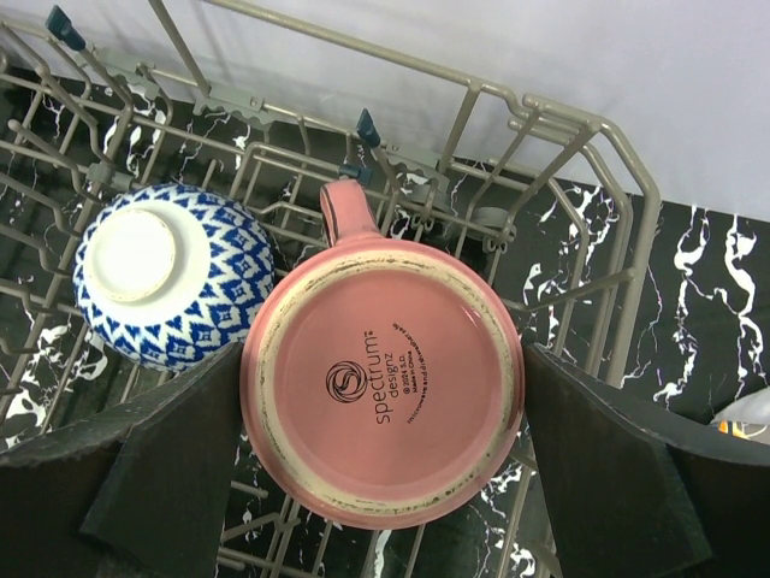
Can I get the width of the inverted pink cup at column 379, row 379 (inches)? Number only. 3.2
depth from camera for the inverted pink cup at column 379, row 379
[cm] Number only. 14.0
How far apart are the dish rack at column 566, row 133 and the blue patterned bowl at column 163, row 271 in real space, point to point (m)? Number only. 0.210
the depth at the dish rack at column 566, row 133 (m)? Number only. 0.213
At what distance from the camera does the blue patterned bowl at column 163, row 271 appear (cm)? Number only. 24.3
